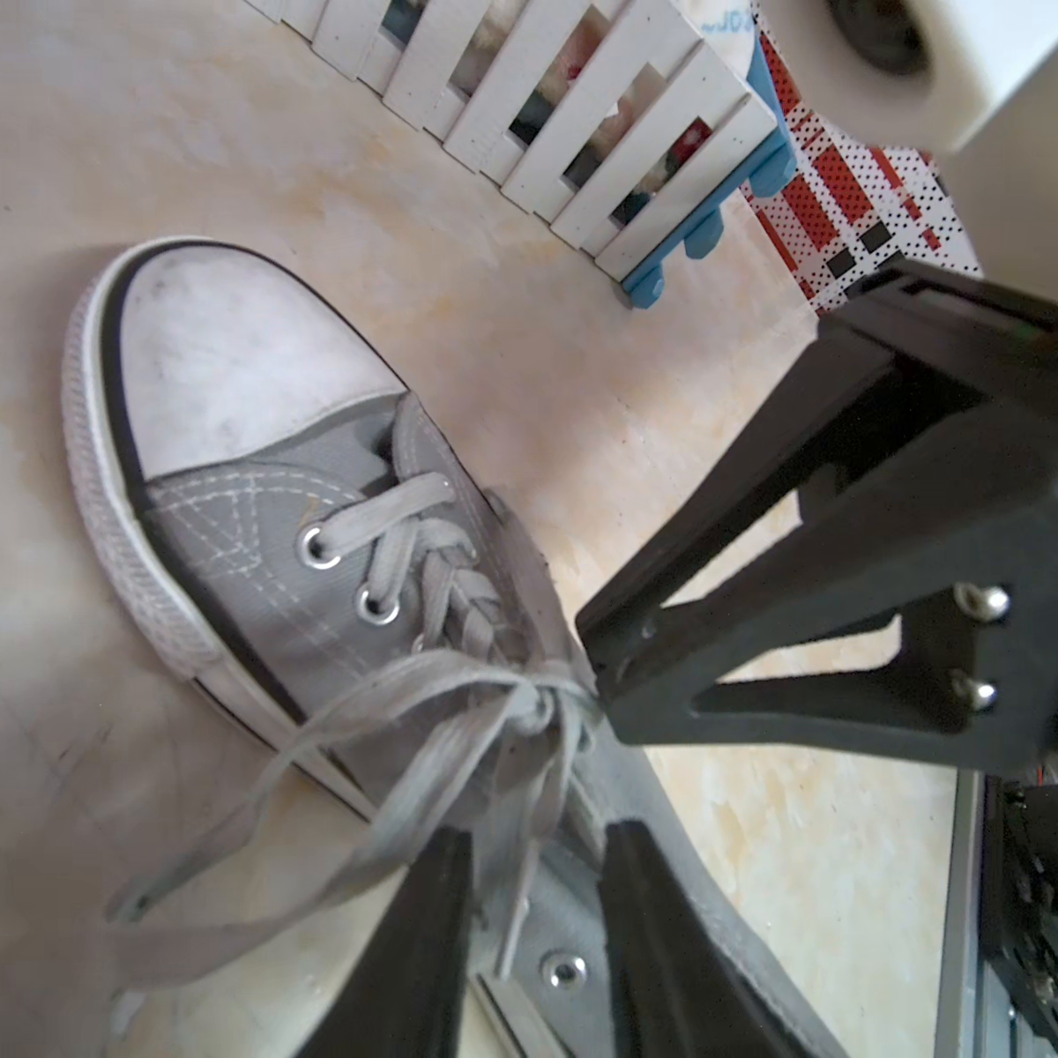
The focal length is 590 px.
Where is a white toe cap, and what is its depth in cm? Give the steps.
Pixel: (244, 358)
Opposite edges: (119, 375), (340, 316)
Span in pixels = √((340 − 119)² + (375 − 316)²) = 229 px
Actual span ≈ 5.1 cm
Distance = focal length × actual span / span in pixels = 590 × 5.1 / 229 = 13.1 cm
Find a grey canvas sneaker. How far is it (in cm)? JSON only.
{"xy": [326, 578], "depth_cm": 12.3}
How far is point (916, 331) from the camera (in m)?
0.117
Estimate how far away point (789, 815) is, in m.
0.248
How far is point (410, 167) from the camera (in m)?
0.253
